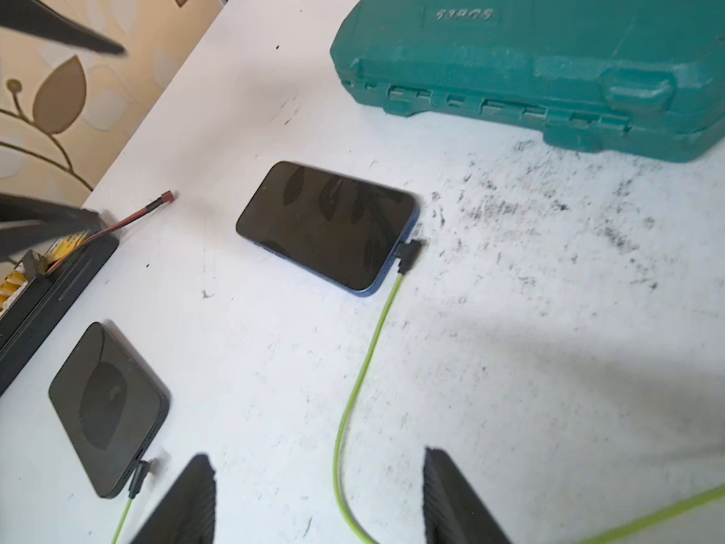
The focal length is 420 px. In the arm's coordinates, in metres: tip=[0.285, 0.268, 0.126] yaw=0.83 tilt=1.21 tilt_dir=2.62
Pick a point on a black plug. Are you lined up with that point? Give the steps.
Black plug: pixel (408, 252)
Spot straight below the gripper: (454, 539)
Gap right in the image ≈ 0.004 m
Gap up in the image ≈ 0.135 m
Image right, in the arm's axes = (cos(yaw), sin(yaw)) = (cos(0.83), sin(0.83)) = (0.675, 0.738)
Image up, in the arm's axes = (-sin(yaw), cos(yaw)) = (-0.738, 0.675)
Move = gap right * image right + gap up * image up = 0.004 * (0.675, 0.738) + 0.135 * (-0.738, 0.675) = (-0.097, 0.094) m
Goal = tip + move = (0.285, 0.268) + (-0.097, 0.094) = (0.188, 0.362) m
Distance to move = sqrt((-0.097)^2 + 0.094^2) = 0.135 m
Lined up (within 0.02 m)? 0.135 >= 0.02, so no
